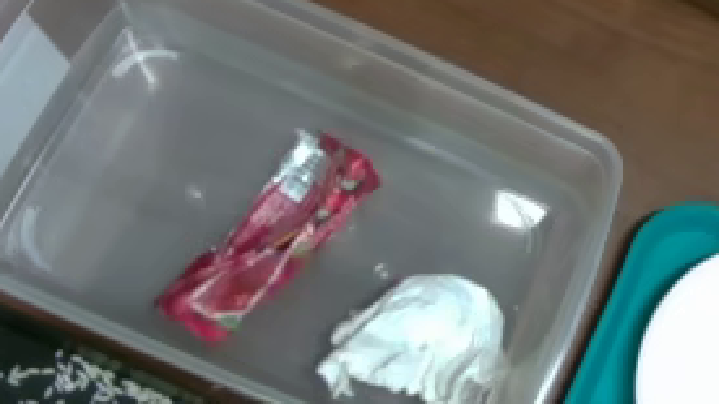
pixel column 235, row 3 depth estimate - 18.8 inches
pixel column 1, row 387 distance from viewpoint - 19.5 inches
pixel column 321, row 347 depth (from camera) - 19.5 inches
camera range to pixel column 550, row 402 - 19.3 inches
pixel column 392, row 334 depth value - 18.1 inches
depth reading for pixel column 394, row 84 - 19.3 inches
